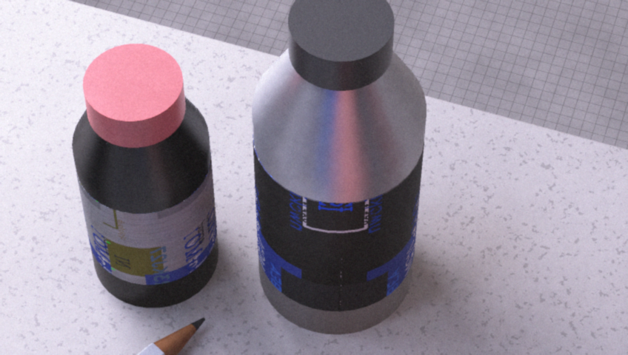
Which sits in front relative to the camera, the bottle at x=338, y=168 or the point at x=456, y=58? the bottle at x=338, y=168
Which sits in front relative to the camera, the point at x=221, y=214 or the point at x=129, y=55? the point at x=129, y=55
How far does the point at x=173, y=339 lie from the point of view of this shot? 55.5 centimeters
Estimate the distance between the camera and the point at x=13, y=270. 58.1 centimeters
